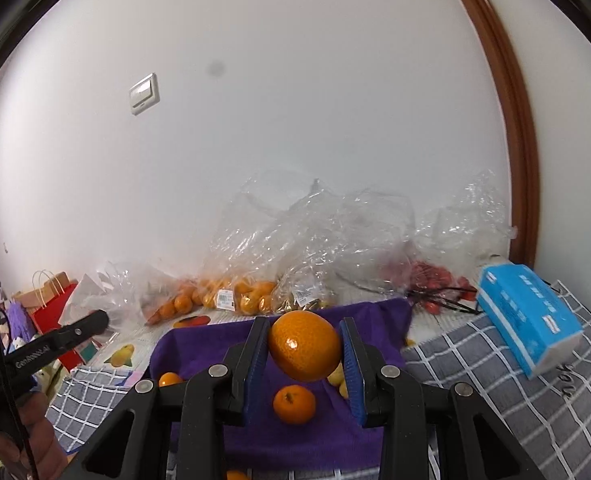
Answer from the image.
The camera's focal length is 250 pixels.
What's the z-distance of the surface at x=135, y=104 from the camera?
roughly 453 mm
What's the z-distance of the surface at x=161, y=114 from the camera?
roughly 453 mm
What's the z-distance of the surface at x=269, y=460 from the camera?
roughly 150 mm
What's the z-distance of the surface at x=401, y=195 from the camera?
roughly 443 mm
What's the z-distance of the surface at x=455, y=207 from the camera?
roughly 397 mm
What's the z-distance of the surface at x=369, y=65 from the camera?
roughly 374 mm
